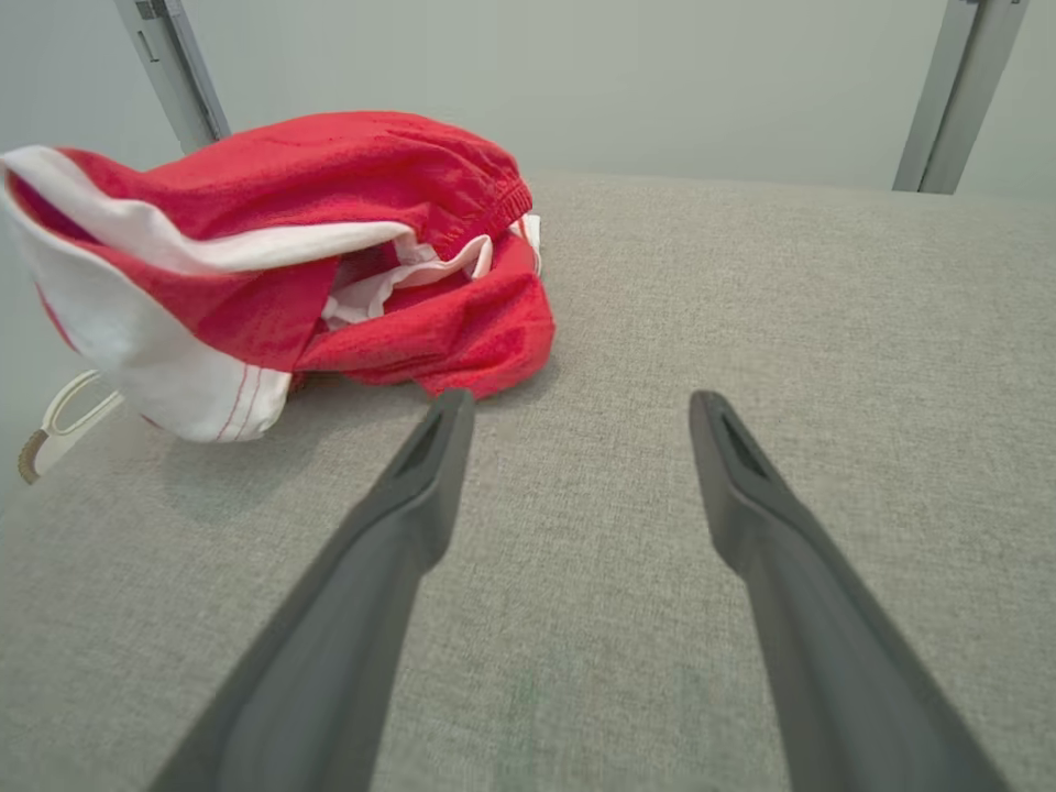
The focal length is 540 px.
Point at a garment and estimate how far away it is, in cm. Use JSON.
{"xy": [316, 249], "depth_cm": 19.5}
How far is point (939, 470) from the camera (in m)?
0.196
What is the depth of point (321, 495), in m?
0.209
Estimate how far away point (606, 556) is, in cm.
18.3
